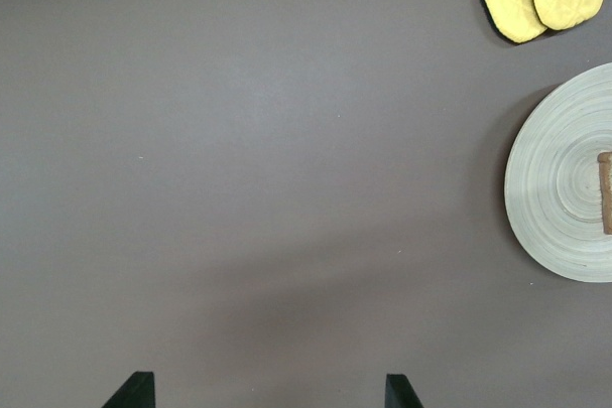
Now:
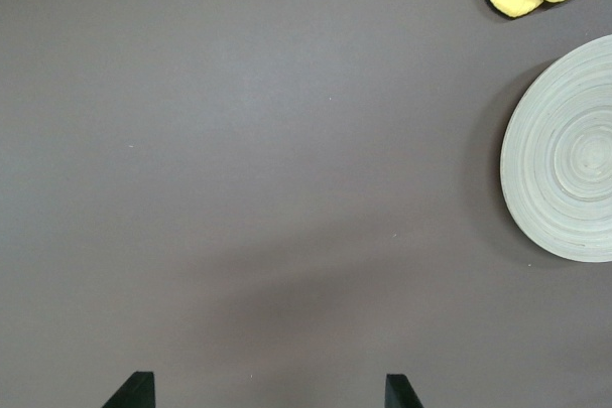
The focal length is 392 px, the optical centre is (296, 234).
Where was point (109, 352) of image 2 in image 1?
[111, 361]
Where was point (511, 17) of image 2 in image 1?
[516, 43]
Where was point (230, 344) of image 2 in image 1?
[233, 356]
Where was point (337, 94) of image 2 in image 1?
[346, 111]
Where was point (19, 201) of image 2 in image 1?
[28, 209]
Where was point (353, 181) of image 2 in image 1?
[359, 197]
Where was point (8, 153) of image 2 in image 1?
[19, 161]
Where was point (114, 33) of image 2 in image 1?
[130, 47]
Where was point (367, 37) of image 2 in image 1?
[377, 58]
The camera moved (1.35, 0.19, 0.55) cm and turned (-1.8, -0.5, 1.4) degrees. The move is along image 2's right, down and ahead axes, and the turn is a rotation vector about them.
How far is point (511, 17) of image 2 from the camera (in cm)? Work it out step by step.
Same point in image 1: (516, 43)
Lens distortion: small
Corrected for the turn = (516, 43) rotated by (1.8, 0.5, -1.4) degrees = (519, 21)
Parallax in x = 519 - 511 = 8 px, too small to triangulate
Depth by eye: about 51.0 cm
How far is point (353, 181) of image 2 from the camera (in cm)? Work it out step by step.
Same point in image 1: (359, 197)
Lens distortion: small
Corrected for the turn = (359, 197) rotated by (1.8, 0.5, -1.4) degrees = (362, 183)
Parallax in x = 362 - 353 = 9 px, too small to triangulate
Depth by eye: about 55.2 cm
